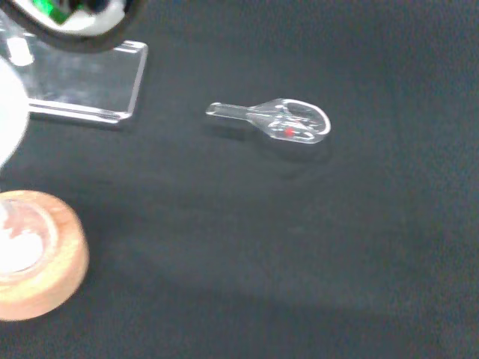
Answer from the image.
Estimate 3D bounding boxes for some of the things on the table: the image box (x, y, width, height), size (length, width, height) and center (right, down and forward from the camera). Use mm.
clear plastic scoop: [206, 99, 125, 45]; [110, 32, 19]; [27, -55, 408] mm

